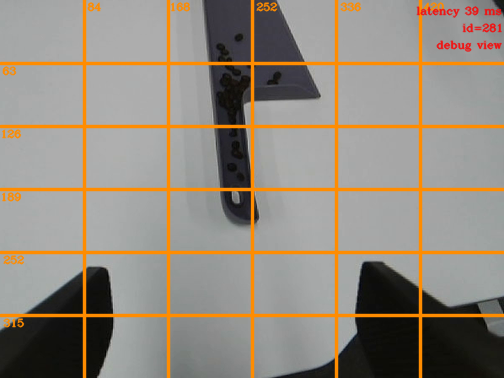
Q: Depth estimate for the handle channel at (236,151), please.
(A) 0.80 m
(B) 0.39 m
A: (B)
